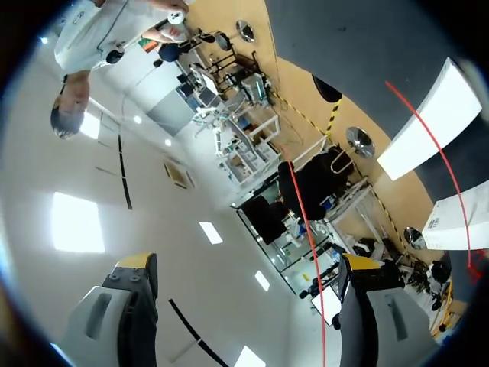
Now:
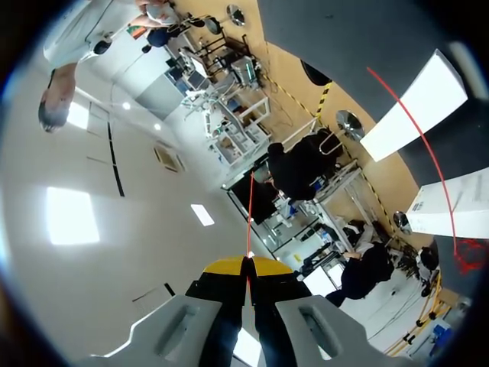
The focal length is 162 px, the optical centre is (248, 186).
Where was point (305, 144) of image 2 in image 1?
[316, 162]
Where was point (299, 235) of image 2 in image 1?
[308, 255]
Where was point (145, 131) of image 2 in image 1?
[155, 145]
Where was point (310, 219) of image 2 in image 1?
[320, 238]
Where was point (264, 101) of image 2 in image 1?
[274, 119]
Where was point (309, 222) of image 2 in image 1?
[319, 241]
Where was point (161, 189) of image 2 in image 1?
[170, 204]
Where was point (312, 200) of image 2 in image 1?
[323, 220]
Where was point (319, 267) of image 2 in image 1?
[329, 287]
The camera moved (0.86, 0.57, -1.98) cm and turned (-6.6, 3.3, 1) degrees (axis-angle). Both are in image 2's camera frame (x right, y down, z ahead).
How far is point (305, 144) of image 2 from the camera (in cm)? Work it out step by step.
In image 1: (316, 162)
Lens distortion: small
Corrected for the turn = (316, 162) rotated by (6.6, -3.3, -1) degrees = (306, 142)
Disparity in y = 142 - 144 = -2 px, too small to triangulate
Depth: about 134.9 cm
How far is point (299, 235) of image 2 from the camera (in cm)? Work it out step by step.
In image 1: (308, 255)
Lens distortion: too large to triangulate
Depth: about 563.0 cm
